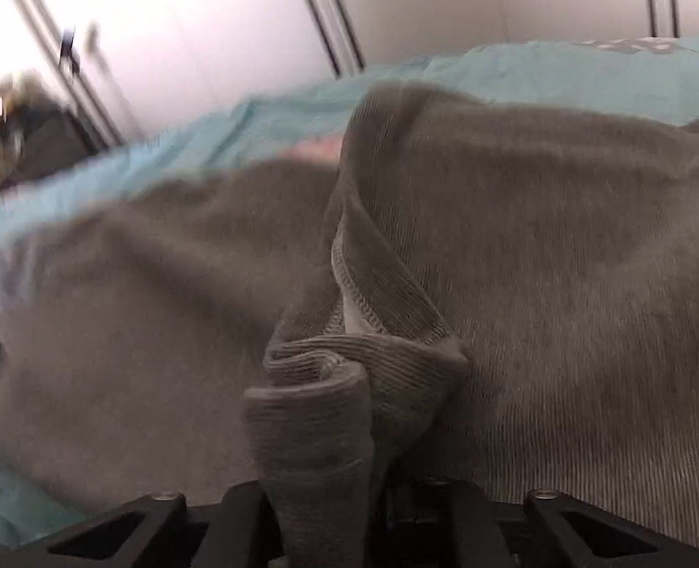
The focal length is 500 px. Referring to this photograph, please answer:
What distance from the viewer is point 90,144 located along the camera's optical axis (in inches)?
57.67

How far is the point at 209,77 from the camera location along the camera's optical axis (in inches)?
53.44

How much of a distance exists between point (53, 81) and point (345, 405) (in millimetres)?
1769

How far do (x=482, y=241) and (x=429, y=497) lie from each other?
105 millimetres

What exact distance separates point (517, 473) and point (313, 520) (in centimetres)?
7.0

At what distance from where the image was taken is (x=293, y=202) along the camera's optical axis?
25.4 cm

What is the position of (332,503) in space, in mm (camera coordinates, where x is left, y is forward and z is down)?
(3, 80, 37)

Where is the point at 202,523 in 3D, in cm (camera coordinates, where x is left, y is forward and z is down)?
(2.7, 7.9, 4.2)

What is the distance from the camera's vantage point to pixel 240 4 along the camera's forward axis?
1.19 meters

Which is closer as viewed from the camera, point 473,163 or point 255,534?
point 255,534

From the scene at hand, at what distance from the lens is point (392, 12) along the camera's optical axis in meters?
1.15

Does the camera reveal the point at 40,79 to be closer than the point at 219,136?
No

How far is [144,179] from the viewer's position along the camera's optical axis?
0.52 m

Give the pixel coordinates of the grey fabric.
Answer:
(614,304)

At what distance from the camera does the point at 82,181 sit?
639 mm

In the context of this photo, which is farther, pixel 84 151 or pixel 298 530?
pixel 84 151

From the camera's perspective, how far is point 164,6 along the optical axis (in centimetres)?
119.8

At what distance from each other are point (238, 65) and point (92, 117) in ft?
1.86
